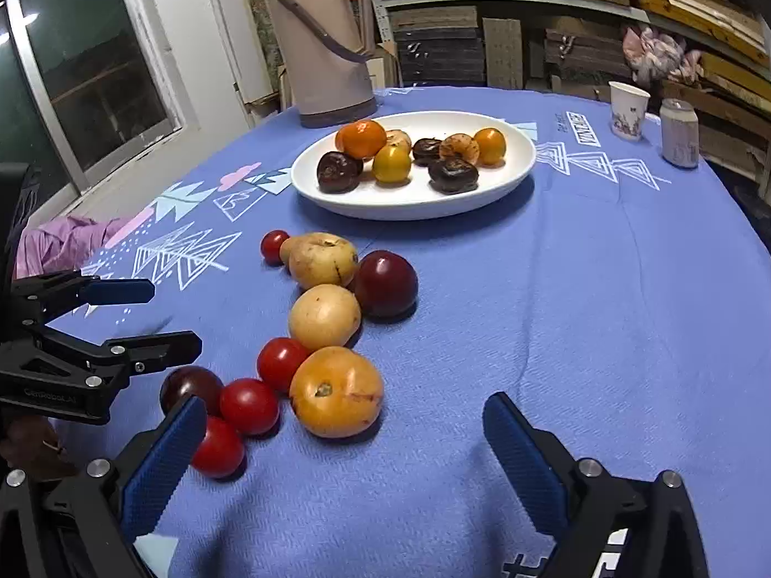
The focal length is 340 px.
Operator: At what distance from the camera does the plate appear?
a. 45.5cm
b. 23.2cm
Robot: b
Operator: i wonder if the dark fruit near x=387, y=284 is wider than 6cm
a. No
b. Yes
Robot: a
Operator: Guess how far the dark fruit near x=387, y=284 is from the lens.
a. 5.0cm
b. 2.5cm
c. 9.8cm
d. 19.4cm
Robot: d
